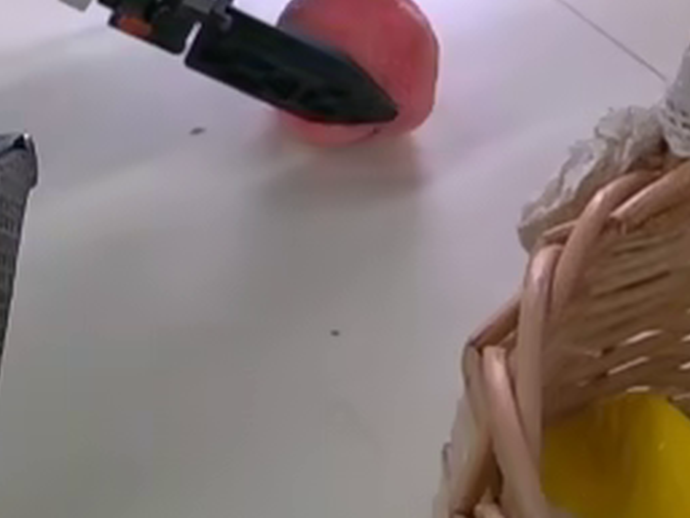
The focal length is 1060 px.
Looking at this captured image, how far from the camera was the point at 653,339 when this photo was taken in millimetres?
243

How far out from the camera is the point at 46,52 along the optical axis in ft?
1.36

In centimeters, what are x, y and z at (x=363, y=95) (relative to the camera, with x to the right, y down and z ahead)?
(0.6, -5.5, 35.4)

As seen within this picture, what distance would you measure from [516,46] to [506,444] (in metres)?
0.32

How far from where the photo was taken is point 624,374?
9.53 inches

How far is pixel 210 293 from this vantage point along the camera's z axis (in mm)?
322

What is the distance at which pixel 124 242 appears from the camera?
335 millimetres

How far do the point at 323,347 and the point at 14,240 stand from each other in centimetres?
21.6

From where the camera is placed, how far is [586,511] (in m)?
0.21

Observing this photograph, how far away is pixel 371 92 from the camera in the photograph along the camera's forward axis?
0.36 metres

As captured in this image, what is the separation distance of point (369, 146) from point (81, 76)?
11.5 centimetres

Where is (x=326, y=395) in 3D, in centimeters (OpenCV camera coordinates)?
(-0.5, 3.7, 29.8)

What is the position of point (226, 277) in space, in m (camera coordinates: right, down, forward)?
(-0.036, 0.005, 0.328)

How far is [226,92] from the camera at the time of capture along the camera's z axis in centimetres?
40.2

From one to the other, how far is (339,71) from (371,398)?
0.11 m

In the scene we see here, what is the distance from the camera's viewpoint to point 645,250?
0.726ft
